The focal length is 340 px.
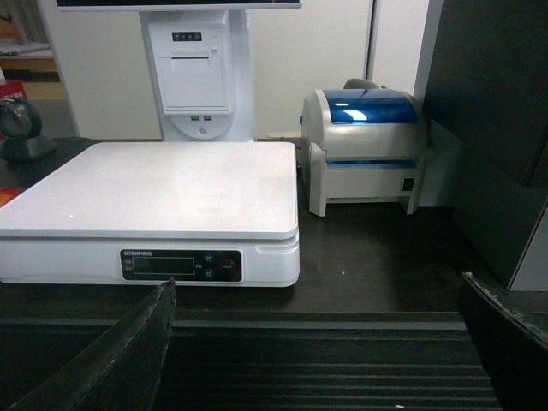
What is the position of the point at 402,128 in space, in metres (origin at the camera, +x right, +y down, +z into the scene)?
(0.174, -0.121, 0.493)

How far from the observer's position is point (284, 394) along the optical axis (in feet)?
1.45

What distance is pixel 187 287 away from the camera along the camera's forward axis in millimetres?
411

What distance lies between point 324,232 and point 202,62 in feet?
1.13

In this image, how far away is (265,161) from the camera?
1.733ft

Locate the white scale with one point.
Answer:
(155, 183)

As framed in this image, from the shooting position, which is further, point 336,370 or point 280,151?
point 280,151

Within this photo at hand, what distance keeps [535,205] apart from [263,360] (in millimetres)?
343

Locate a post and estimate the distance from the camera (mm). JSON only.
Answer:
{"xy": [199, 72], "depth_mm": 581}

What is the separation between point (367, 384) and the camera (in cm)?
43.6

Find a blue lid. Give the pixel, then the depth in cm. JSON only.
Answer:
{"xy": [370, 108], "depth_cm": 50.3}

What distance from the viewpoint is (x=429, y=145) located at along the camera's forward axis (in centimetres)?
50.5

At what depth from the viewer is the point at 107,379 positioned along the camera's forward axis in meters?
0.07

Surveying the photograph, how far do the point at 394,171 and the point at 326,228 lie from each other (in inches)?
5.15

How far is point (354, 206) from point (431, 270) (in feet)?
0.58

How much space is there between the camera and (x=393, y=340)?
40.5 centimetres

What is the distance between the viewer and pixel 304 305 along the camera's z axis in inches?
15.33

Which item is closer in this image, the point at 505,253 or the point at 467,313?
the point at 467,313

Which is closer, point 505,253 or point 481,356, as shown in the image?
point 481,356

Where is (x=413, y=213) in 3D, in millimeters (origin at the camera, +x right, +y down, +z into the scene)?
(217, 0, 561)
